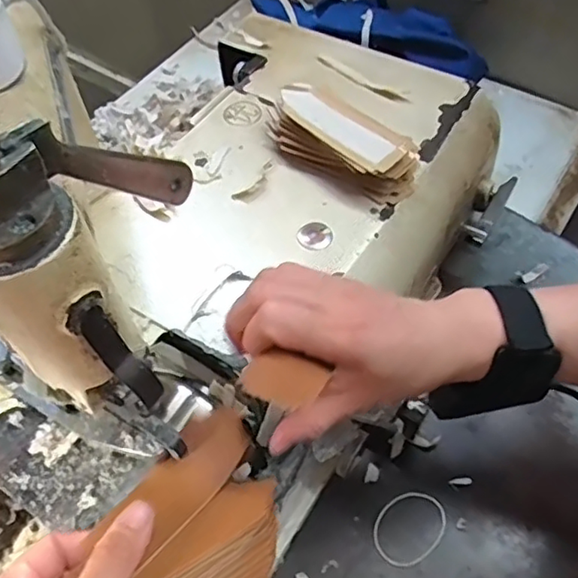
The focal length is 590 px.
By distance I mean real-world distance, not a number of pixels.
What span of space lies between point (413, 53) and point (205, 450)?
47.6 cm

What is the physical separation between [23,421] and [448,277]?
0.377 m

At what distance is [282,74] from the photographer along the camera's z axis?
51.2cm

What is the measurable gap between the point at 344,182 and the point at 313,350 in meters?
0.178

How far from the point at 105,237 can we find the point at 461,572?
1.127 feet

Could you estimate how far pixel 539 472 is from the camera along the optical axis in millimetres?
451

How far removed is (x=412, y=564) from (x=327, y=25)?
1.809ft

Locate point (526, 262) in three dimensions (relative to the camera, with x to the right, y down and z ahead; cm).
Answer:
(22.3, -2.5, 55.7)

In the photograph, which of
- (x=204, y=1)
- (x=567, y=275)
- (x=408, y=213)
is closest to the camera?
(x=408, y=213)

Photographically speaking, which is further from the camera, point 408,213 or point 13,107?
point 408,213

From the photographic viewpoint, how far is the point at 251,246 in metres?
0.413

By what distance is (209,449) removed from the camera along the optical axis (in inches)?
12.98

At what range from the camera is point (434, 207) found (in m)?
0.450

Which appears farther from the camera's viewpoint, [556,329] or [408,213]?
[408,213]

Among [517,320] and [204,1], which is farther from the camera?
[204,1]

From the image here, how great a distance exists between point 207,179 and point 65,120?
16.7 centimetres

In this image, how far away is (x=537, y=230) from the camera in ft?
1.861

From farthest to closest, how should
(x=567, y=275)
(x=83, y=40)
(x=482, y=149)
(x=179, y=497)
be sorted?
1. (x=83, y=40)
2. (x=567, y=275)
3. (x=482, y=149)
4. (x=179, y=497)

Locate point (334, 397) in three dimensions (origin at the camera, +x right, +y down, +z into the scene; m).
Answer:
(0.025, 0.059, 0.321)

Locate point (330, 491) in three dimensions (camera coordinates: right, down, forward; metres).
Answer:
(0.031, 0.153, 0.449)

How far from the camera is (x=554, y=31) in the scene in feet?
1.994

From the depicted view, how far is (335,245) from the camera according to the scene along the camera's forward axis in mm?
411

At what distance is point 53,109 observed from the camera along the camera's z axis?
0.931 feet
